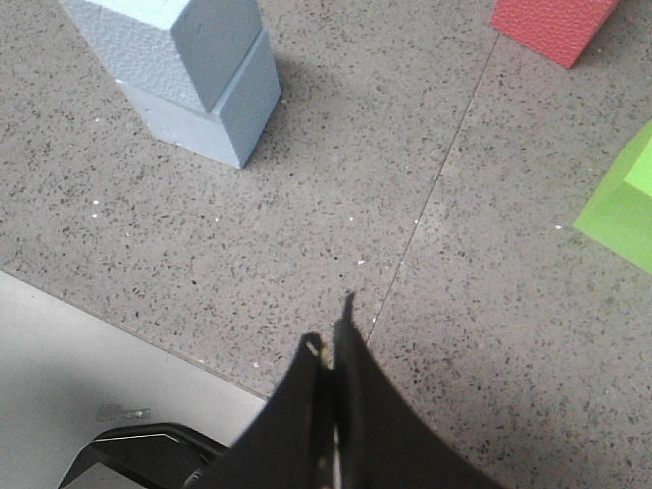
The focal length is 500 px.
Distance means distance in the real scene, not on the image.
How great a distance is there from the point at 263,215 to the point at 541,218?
6.30 inches

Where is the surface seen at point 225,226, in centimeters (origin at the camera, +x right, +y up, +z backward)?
(-5.7, 0.4, -29.5)

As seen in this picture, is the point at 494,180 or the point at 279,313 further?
the point at 494,180

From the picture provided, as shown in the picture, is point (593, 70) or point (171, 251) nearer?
point (171, 251)

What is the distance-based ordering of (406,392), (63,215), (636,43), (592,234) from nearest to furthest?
(406,392) < (592,234) < (63,215) < (636,43)

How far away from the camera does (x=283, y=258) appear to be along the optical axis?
287 mm

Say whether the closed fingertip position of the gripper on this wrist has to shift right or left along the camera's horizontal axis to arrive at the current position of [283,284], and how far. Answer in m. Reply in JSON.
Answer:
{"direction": "left", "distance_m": 0.025}

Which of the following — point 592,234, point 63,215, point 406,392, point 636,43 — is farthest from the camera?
point 636,43

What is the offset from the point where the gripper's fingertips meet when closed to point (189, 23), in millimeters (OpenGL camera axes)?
(-58, 118, -92)

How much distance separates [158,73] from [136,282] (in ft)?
0.386

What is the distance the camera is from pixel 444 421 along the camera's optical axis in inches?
9.97

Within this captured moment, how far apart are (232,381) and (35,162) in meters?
0.186

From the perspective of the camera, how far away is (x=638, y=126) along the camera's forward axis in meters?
0.306

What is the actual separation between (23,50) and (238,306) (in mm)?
238

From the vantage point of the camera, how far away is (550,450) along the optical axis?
0.246 m

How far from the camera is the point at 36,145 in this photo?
320mm

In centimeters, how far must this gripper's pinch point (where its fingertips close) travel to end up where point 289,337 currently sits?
15.8

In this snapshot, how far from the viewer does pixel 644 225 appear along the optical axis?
0.246 meters

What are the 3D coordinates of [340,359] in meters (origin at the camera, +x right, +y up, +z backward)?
(0.004, -0.025, -0.098)

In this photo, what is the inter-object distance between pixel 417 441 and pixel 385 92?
0.280 meters

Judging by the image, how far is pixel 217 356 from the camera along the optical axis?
0.885 ft

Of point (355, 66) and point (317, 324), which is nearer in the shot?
point (317, 324)

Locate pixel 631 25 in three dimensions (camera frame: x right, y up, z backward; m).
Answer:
(0.203, 0.136, -0.332)

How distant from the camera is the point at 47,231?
0.299 m

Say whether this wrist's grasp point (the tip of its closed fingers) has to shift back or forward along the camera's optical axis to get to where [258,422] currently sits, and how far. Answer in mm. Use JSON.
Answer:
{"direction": "back", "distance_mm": 39}

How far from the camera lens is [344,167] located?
0.305 metres

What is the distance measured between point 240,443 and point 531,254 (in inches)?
9.66
